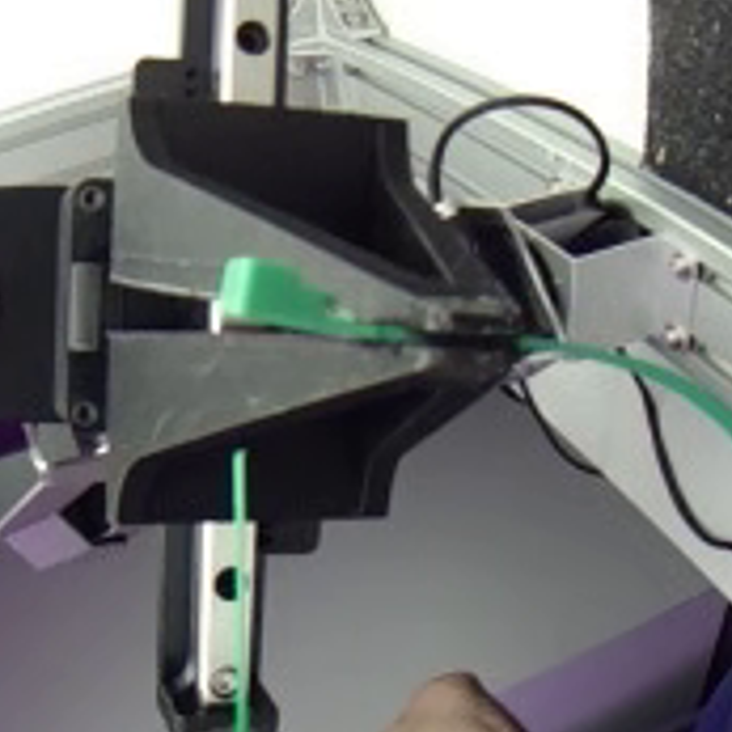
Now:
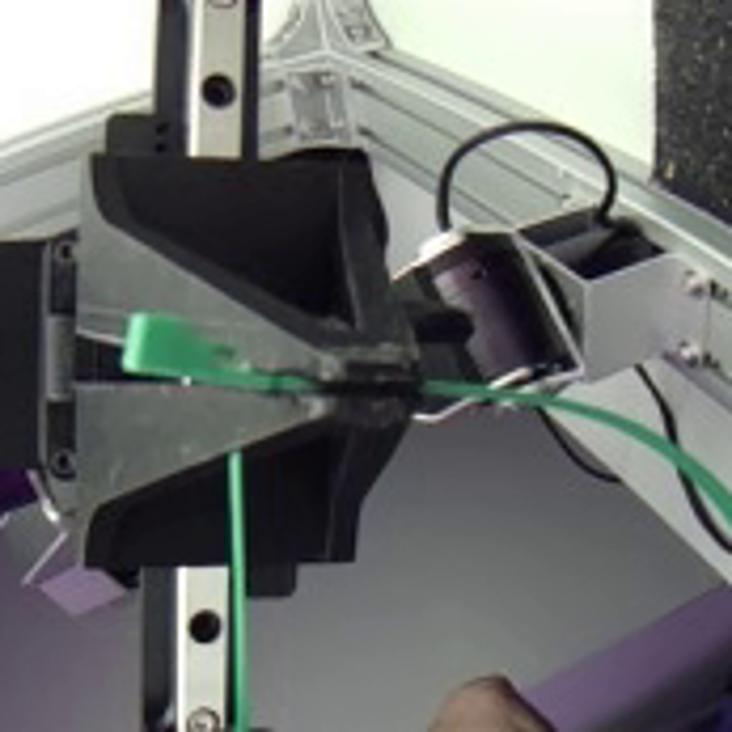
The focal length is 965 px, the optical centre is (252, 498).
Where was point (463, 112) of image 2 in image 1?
[454, 96]
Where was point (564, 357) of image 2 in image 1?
[551, 336]
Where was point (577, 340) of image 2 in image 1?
[562, 320]
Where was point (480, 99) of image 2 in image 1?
[472, 85]
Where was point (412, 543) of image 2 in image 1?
[387, 545]
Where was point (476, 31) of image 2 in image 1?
[472, 19]
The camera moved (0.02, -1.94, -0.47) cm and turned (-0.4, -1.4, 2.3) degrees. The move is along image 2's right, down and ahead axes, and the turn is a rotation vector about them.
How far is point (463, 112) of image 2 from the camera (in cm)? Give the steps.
Same point in image 1: (454, 96)
Lens distortion: too large to triangulate
Depth ≈ 55.8 cm
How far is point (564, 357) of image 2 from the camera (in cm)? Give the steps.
Same point in image 1: (551, 336)
Lens distortion: too large to triangulate
Depth ≈ 40.2 cm
